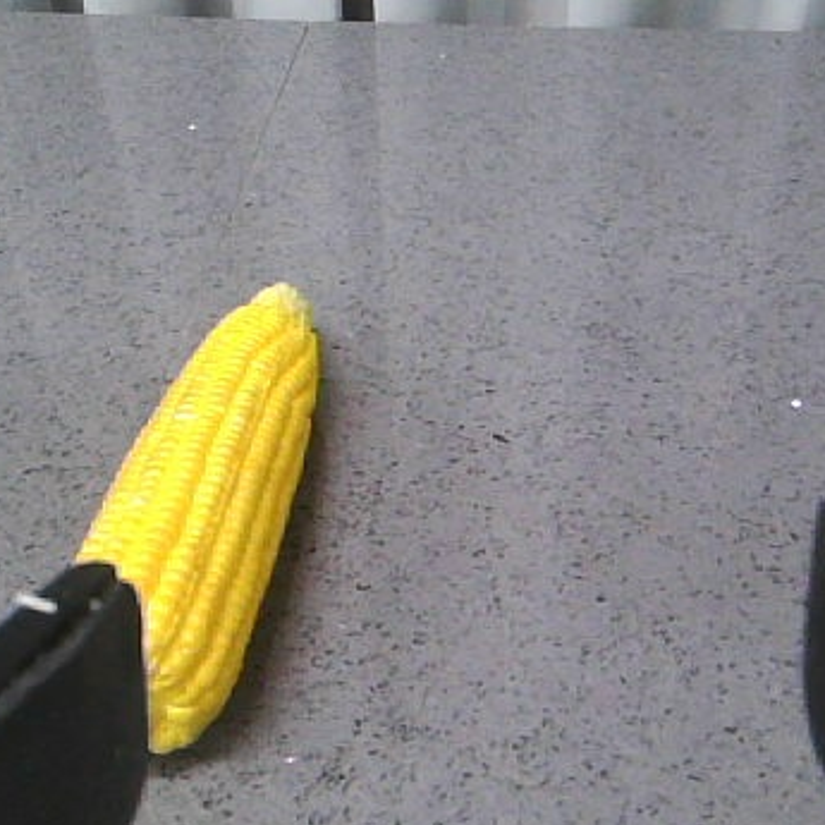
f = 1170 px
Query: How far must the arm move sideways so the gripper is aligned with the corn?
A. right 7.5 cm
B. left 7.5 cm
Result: B.
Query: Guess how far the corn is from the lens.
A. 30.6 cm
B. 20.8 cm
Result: A.
